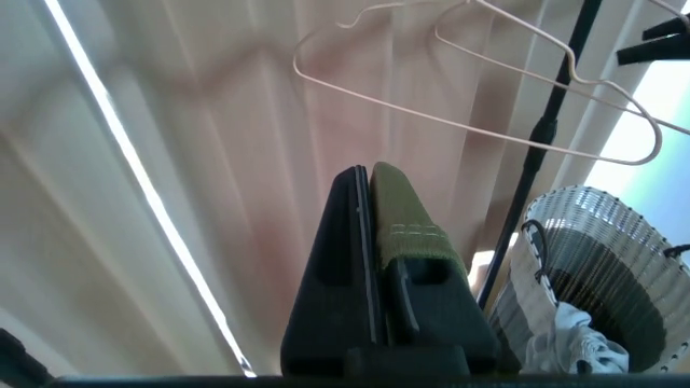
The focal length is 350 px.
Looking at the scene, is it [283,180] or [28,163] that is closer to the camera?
[28,163]

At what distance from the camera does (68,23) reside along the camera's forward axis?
1.022 ft

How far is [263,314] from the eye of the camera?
738 millimetres

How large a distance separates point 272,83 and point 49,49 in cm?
21.9

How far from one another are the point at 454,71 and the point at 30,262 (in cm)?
67.9

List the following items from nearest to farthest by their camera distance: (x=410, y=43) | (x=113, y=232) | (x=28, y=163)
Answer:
1. (x=28, y=163)
2. (x=113, y=232)
3. (x=410, y=43)

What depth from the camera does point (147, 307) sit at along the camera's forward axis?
21.90 inches

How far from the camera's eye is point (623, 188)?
3.920ft

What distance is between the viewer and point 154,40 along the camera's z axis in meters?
0.354

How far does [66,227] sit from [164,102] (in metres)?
0.198

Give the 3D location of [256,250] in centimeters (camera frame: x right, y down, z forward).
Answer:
(-15.1, 9.9, 60.9)

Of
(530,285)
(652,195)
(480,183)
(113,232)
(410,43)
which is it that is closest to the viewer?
(113,232)

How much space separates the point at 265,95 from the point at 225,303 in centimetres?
39.8

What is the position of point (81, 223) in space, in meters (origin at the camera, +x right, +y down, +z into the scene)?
(-0.320, 0.037, 0.424)

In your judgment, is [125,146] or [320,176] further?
[320,176]

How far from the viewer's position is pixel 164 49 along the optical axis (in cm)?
36.3

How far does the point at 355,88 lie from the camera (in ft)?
1.689

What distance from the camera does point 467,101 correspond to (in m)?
0.670

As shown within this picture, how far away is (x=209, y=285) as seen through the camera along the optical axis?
59.3cm

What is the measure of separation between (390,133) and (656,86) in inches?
37.29

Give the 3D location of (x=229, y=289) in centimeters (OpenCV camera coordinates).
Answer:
(-20.5, 17.2, 62.9)

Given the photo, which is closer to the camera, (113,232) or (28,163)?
(28,163)

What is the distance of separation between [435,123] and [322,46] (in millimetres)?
296
